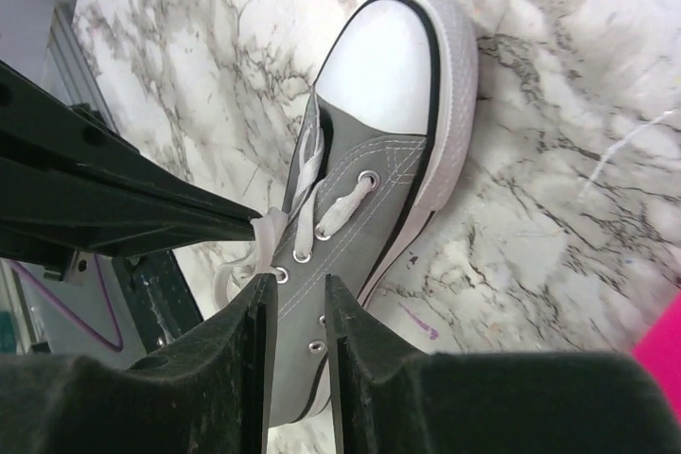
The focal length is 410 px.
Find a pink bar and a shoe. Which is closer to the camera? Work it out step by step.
Pink bar: at (672, 350), depth ≈ 13.7 cm
Shoe: at (388, 117), depth ≈ 16.8 cm
Compare the depths: 13.7 < 16.8
Closer: pink bar
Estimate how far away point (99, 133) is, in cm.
16.3
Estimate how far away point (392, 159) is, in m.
0.173
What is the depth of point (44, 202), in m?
0.148
